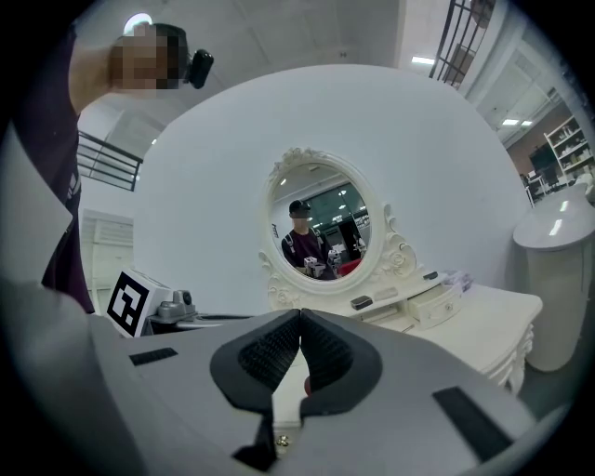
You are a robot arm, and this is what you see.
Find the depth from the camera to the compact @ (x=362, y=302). approximately 42.8 cm
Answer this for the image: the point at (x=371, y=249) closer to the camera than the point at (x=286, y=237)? yep
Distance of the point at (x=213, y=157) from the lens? approximately 80.5 cm
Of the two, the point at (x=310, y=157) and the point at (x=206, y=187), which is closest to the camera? the point at (x=310, y=157)
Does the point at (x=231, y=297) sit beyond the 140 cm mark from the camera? nope
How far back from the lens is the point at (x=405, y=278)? approximately 48.5 cm
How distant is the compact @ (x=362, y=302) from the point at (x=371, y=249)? approximately 21.4 cm
